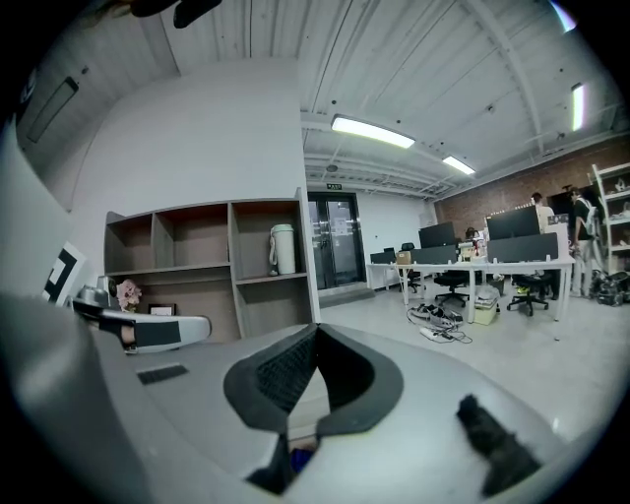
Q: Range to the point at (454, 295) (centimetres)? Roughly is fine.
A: 201
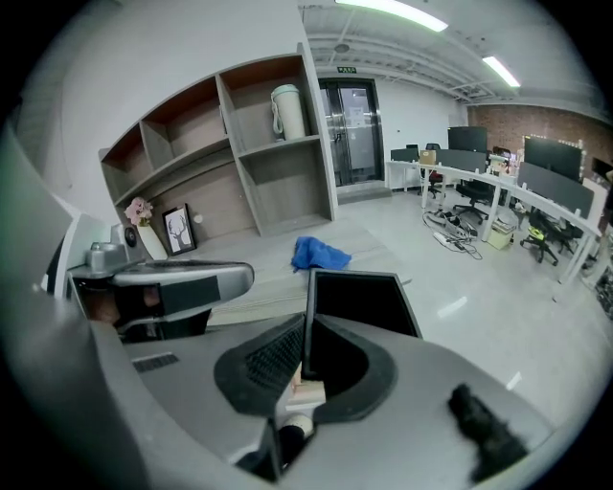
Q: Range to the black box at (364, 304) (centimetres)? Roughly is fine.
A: 13
